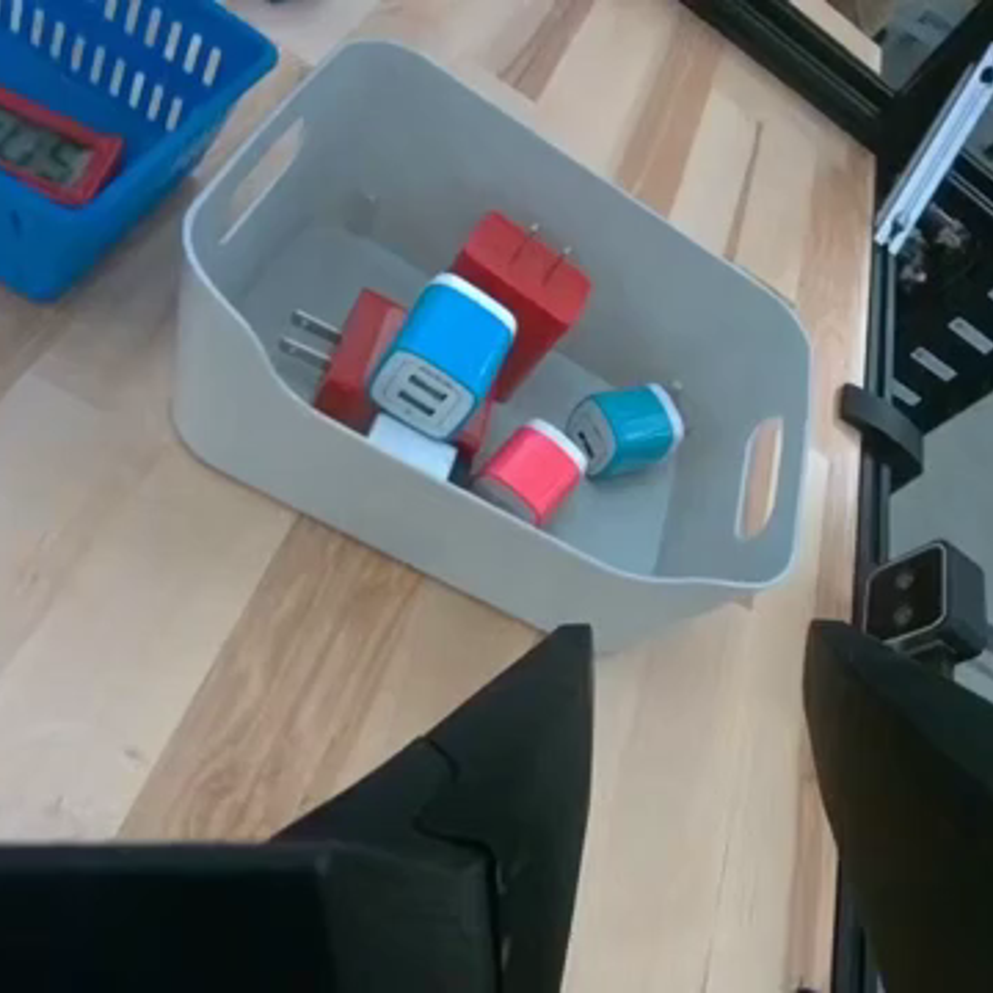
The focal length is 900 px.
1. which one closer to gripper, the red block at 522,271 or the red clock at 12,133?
the red block
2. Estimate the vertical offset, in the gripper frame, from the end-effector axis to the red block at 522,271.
2.6 cm up
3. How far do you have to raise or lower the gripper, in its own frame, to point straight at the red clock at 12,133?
7.1 cm up
